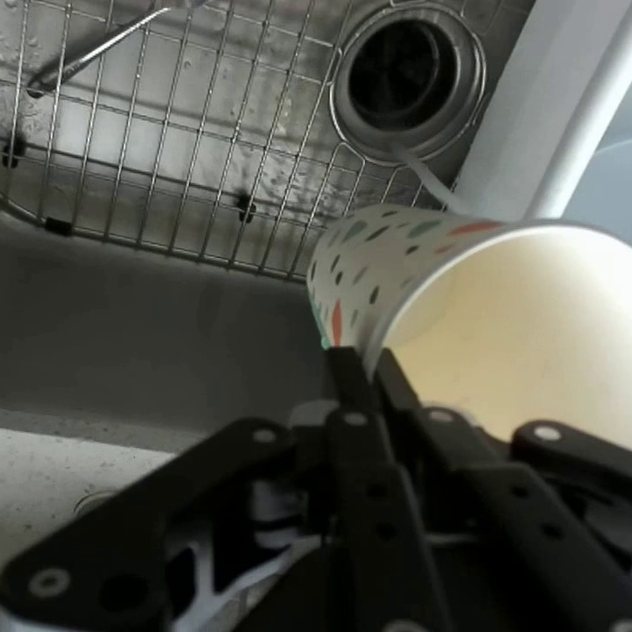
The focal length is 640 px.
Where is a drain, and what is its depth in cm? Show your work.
Position in the image: (408, 84)
Endpoints: (333, 82), (484, 82)
Apparent size = 484 − 333 = 151 px
Physical size ≈ 12.2 cm
Depth = focal length × physical size / apparent size = 640 × 12.2 / 151 = 51.7 cm
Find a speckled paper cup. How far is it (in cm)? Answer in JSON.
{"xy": [521, 312], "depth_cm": 21.6}
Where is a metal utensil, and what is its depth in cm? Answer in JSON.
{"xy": [42, 84], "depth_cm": 47.5}
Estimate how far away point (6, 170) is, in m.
0.502
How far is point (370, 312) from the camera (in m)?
0.164
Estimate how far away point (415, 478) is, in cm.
12.4
